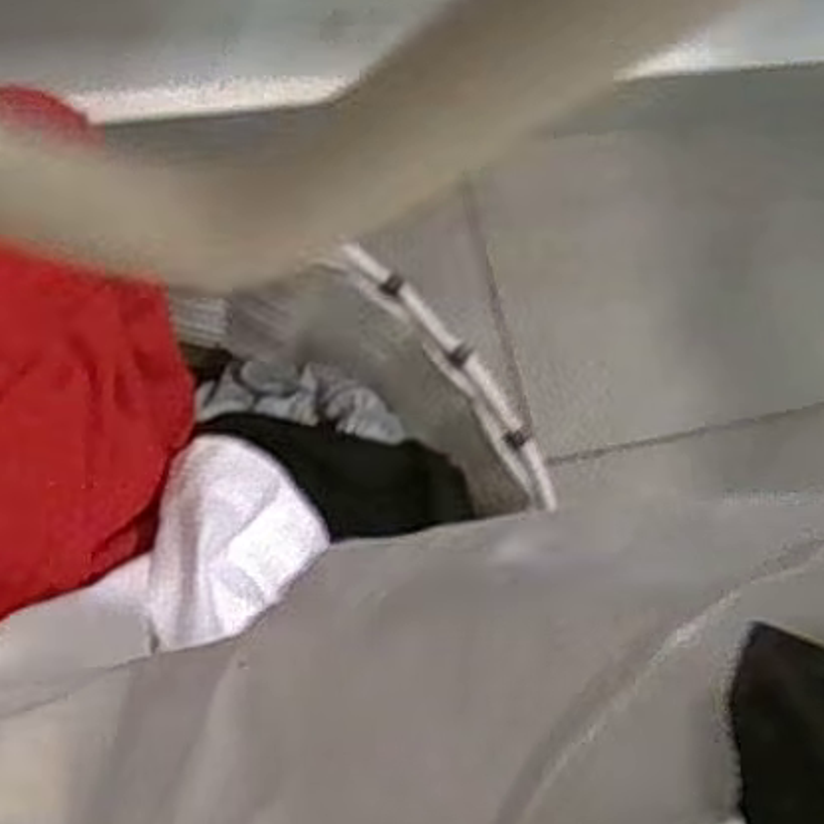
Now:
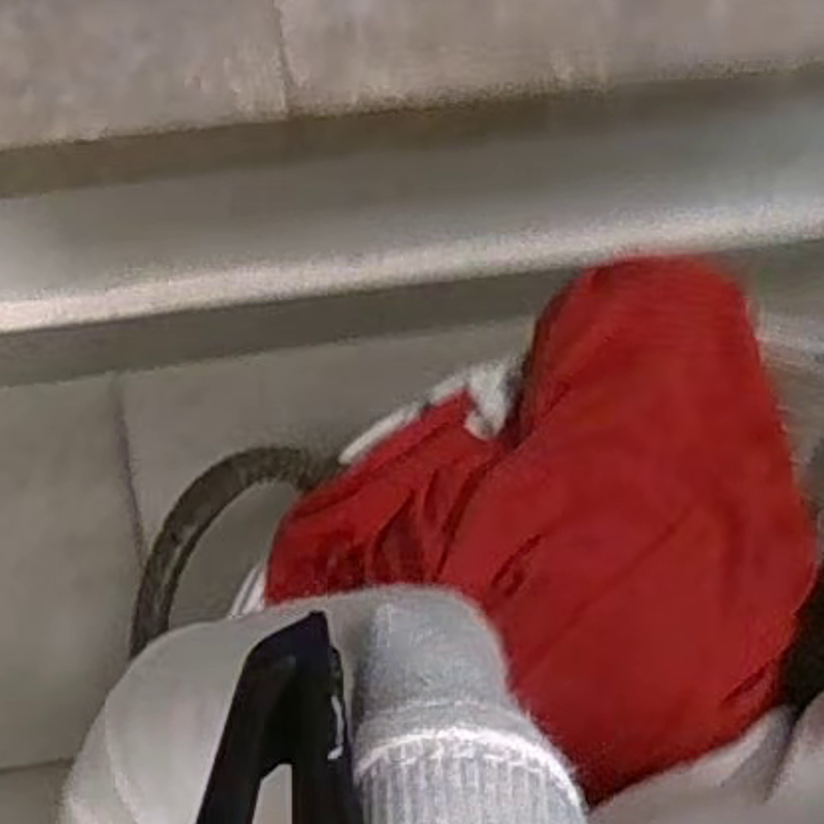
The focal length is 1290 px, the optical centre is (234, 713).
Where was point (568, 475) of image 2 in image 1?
out of view
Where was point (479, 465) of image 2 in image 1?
out of view
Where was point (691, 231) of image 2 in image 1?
[150, 102]
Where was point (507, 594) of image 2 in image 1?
out of view
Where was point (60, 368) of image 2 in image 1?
out of view
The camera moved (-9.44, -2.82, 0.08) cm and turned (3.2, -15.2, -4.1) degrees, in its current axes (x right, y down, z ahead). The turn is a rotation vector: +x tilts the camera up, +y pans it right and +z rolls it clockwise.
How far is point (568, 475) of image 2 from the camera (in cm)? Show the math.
In image 1: out of view, so can't triangulate
Depth by eye ≈ 44.1 cm
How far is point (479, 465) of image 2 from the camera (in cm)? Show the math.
In image 1: out of view, so can't triangulate
Depth by eye ≈ 46.5 cm
